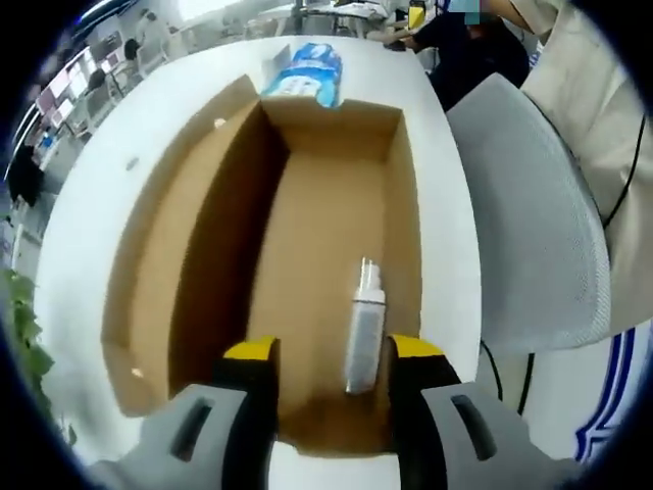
[request] Estimate depth: the point at (222,156). In millimeters, please. Digits only.
[reply] 150
[request] Which one's further back, the point at (442,211) or the point at (190,290)?
[reply] point at (442,211)
[request] Less than 700 mm from the camera: is that where the point at (434,94) is?
[reply] Yes
[request] Who's closer to the camera, the point at (359,304) or the point at (504,279)?
[reply] point at (359,304)
[request] Work out how far the point at (476,328) is from the camera's viewpoint. In millimeters, please. Digits only.
[reply] 195
[request] Report the point-to-point distance between the point at (190,290) and the point at (476,328). In millimeters, please. Digits only.
[reply] 283
